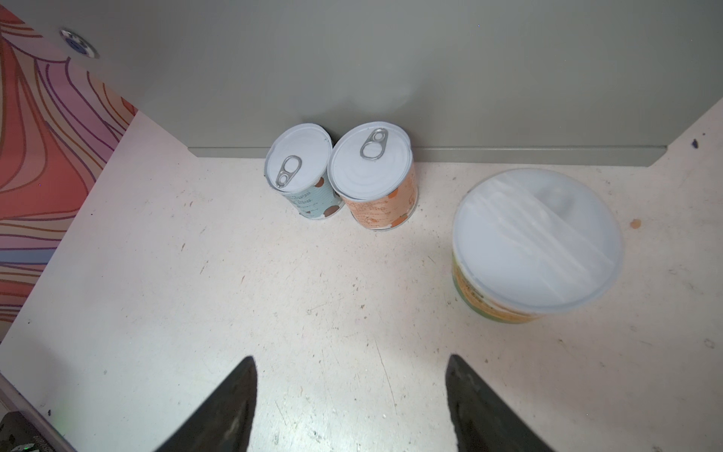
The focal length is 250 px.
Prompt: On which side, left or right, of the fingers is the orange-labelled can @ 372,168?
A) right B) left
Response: A) right

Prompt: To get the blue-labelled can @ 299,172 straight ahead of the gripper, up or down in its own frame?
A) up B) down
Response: A) up

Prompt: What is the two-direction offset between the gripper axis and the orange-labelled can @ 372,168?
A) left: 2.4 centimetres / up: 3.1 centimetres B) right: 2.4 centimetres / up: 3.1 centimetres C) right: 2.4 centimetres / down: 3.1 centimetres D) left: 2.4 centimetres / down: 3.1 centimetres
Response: B) right: 2.4 centimetres / up: 3.1 centimetres

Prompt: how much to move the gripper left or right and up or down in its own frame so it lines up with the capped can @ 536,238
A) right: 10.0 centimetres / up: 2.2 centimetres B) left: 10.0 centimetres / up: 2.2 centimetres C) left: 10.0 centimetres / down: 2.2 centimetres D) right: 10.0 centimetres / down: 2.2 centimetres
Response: A) right: 10.0 centimetres / up: 2.2 centimetres

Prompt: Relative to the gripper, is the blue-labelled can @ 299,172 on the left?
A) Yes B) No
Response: A) Yes

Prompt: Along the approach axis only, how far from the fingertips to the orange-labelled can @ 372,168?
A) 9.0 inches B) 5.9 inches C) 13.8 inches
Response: B) 5.9 inches

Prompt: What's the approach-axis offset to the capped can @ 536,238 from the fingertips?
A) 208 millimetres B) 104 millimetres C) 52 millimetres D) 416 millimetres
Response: C) 52 millimetres

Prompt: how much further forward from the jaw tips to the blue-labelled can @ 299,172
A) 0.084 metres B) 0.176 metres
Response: B) 0.176 metres

